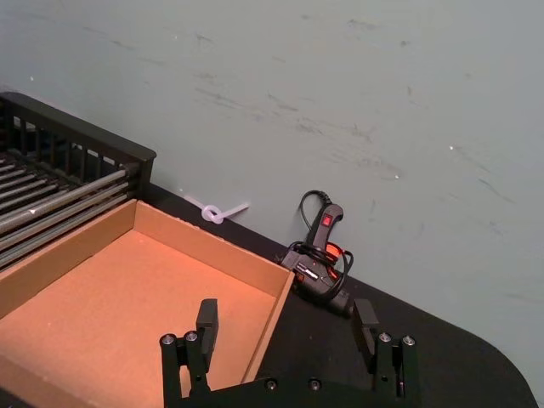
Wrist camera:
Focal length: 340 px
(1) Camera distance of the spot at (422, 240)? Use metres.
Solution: 0.402
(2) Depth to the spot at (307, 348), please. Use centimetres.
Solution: 32.4
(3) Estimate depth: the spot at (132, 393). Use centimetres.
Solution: 23.8
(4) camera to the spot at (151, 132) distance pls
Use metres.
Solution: 0.471
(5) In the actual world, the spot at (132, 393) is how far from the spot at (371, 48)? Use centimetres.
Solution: 37.7
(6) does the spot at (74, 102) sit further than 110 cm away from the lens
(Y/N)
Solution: N
